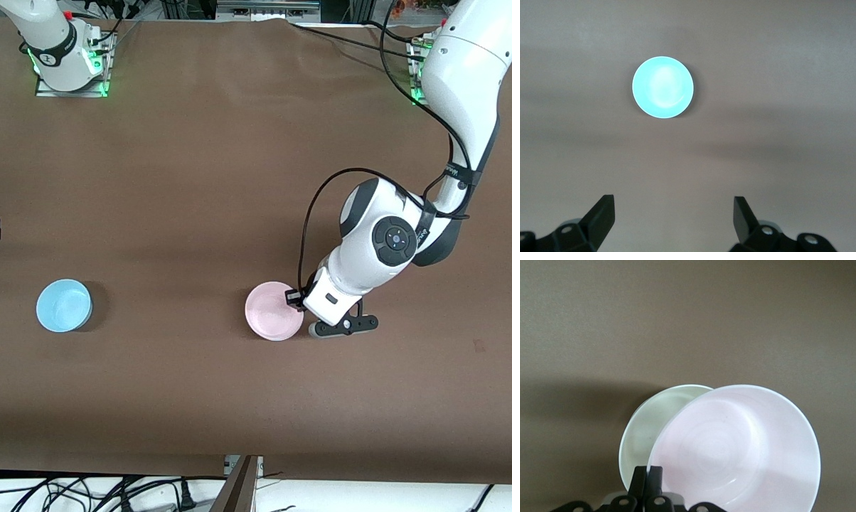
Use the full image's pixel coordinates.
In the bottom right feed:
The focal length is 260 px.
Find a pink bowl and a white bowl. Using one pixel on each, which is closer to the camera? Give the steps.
Pink bowl: pixel (742, 453), depth ≈ 19.6 cm
White bowl: pixel (648, 428), depth ≈ 24.4 cm
Comparison: 19.6 < 24.4
Closer: pink bowl
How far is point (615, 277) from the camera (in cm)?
22.3
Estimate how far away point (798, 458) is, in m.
0.174
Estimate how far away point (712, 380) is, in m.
0.263
